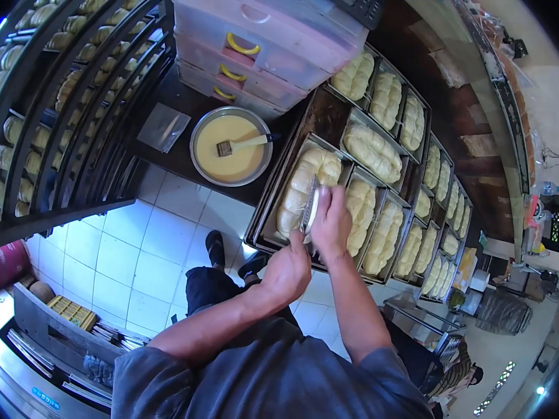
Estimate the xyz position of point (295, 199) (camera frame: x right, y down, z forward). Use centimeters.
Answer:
(3.2, -2.1, 43.7)

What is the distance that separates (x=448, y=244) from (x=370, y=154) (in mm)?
881

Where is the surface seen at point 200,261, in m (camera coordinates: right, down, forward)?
(-0.514, 0.340, 1.307)

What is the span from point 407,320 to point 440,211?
1757mm

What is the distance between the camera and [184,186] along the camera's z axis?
1.23 metres

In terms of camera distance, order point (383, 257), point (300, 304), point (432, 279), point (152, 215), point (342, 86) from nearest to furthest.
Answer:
point (342, 86), point (383, 257), point (432, 279), point (152, 215), point (300, 304)

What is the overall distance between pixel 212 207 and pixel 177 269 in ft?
1.59

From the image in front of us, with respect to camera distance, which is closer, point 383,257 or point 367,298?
point 367,298

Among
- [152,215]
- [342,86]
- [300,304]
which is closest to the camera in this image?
[342,86]

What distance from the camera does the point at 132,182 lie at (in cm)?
98.6

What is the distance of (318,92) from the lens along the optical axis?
0.47 metres

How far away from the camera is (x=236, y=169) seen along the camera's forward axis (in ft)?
1.60

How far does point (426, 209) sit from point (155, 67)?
122.5cm

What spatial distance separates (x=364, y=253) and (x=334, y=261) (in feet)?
0.72

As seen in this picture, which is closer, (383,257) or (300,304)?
(383,257)

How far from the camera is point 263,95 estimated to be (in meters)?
0.39

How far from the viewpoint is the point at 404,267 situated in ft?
2.43

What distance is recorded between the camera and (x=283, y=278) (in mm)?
328

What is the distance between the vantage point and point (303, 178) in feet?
1.43

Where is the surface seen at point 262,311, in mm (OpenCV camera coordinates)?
(-26, 156, 303)

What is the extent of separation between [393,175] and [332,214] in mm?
317

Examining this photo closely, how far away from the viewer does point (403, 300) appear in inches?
89.25

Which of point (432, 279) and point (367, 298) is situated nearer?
point (367, 298)
